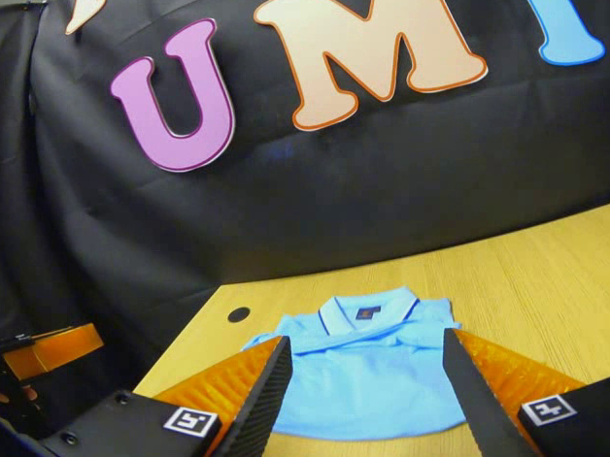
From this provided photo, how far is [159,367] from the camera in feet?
1.76

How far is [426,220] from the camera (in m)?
0.56

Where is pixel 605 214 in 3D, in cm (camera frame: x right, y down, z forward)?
(60.2, -1.6, 41.0)

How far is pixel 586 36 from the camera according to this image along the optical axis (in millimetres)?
301

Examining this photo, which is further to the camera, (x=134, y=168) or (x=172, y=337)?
(x=172, y=337)

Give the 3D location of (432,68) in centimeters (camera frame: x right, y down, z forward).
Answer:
(20.8, -31.2, 43.3)

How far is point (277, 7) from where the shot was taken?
17.11 inches

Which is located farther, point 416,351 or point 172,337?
point 172,337

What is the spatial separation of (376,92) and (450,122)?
0.14 m

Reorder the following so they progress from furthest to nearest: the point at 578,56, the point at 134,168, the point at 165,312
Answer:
the point at 165,312 > the point at 134,168 > the point at 578,56

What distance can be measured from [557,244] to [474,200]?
19.1 cm

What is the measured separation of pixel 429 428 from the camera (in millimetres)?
261

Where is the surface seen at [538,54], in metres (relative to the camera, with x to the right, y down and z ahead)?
(0.414, -0.363, 0.362)

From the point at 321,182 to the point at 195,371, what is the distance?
472 millimetres

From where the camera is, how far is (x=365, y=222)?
59.1 cm

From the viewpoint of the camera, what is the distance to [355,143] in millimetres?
522

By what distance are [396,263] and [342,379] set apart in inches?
12.01

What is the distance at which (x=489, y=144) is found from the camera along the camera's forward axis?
46.6cm

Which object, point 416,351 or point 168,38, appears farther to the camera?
point 168,38

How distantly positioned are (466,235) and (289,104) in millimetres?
442

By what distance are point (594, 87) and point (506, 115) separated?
24.0 centimetres

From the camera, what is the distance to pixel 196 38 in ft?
1.53

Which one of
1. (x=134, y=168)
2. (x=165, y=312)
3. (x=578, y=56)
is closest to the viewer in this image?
(x=578, y=56)
